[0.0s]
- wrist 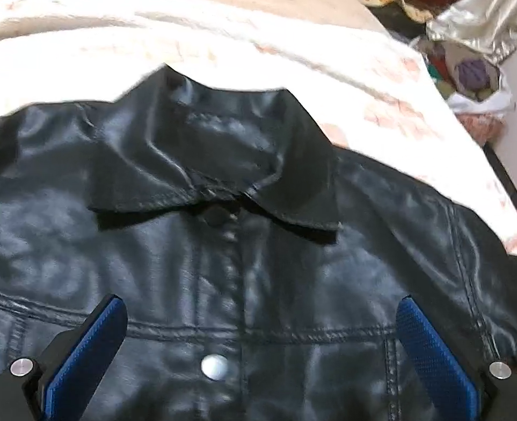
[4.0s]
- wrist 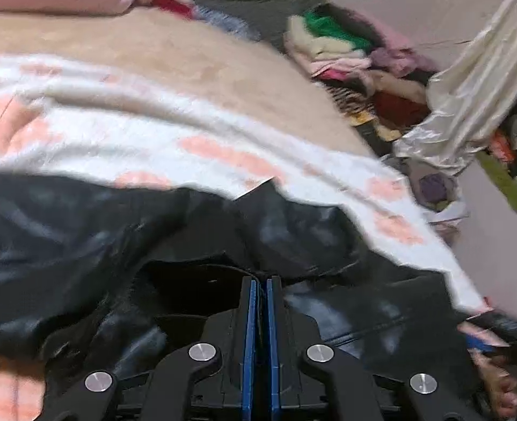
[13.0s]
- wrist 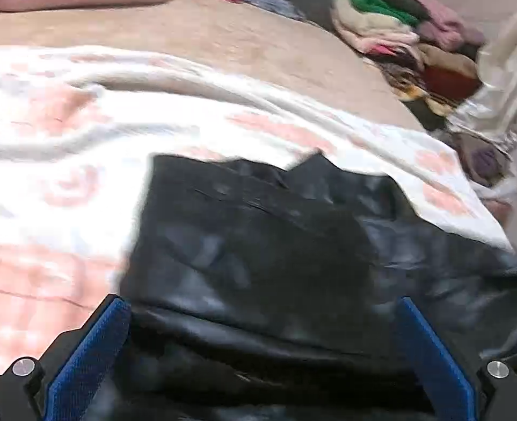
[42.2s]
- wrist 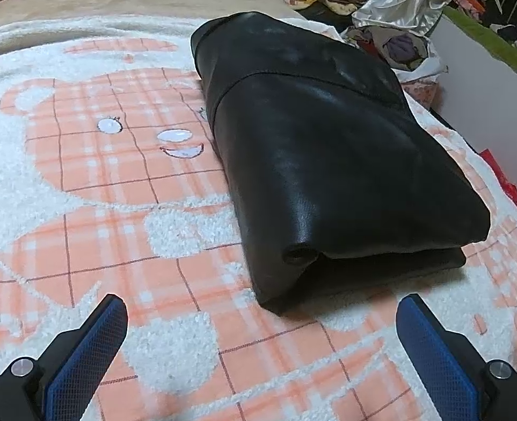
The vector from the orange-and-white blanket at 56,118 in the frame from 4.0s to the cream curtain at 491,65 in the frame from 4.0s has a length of 200.7 centimeters.
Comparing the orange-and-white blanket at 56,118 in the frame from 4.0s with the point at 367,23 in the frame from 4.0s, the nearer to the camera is the orange-and-white blanket at 56,118 in the frame from 4.0s.
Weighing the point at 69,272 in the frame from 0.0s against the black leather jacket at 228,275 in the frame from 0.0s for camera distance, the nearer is the point at 69,272 in the frame from 0.0s.
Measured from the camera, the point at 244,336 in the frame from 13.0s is 18.9 centimeters away.
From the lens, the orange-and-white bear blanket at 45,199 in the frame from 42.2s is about 21.7 centimeters away.
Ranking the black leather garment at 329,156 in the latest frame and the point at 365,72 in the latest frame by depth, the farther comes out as the point at 365,72 in the latest frame.
